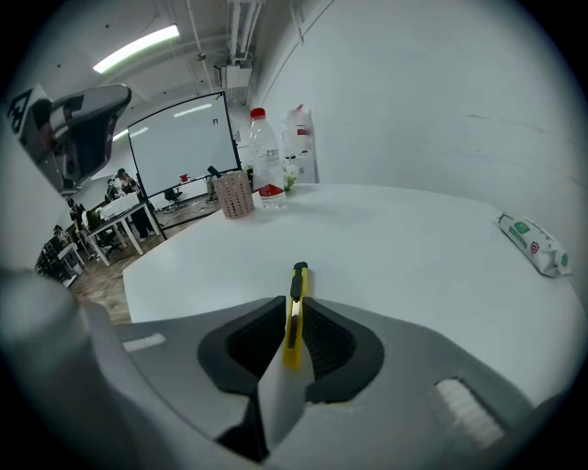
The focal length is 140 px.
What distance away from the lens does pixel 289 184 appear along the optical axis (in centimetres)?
42.8

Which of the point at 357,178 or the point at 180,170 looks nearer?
the point at 357,178

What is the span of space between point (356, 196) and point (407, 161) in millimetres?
511

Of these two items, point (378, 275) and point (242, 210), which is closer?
point (378, 275)

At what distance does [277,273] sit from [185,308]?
0.382ft

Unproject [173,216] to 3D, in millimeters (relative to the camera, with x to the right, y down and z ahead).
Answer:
(-3277, -408, 2976)

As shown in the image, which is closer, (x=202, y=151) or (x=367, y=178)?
(x=367, y=178)

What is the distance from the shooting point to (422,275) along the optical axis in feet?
0.384

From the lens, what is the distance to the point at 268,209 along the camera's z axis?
0.334m

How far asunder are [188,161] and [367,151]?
1639 millimetres

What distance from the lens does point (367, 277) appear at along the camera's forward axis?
13.3cm

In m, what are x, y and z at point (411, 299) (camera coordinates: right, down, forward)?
(0.108, 0.064, 0.099)

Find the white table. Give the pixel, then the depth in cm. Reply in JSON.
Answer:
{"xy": [386, 248], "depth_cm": 16.5}

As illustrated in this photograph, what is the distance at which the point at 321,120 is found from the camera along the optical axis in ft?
3.297

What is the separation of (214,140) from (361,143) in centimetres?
138.0

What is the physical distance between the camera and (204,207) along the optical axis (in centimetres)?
305.4

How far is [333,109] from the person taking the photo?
0.834 meters

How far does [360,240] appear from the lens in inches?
7.44
